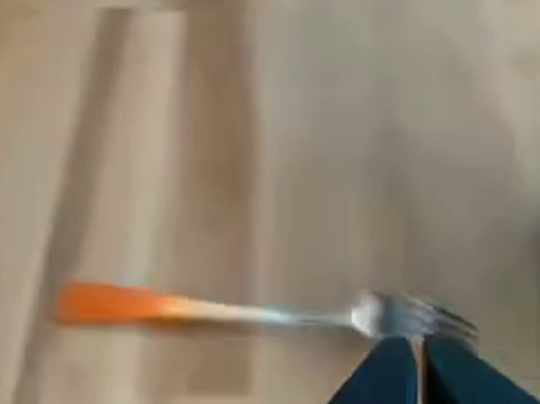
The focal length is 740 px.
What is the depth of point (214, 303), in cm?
30.9
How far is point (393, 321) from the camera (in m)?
0.315
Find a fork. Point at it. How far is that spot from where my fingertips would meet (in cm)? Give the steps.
Where the fingertips would meet: pixel (418, 368), depth: about 10.9 cm
Fork: pixel (386, 316), depth: about 31.6 cm
Forward = object depth - fingertip depth = 31.6 - 10.9 = 20.7 cm
Right of the fingertips: about 0.7 cm
Down from the fingertips: about 1.3 cm
Straight-line distance = sqrt(forward^2 + right^2 + down^2) = sqrt(20.7^2 + 0.7^2 + 1.3^2) = 20.8 cm
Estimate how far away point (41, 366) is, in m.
0.282
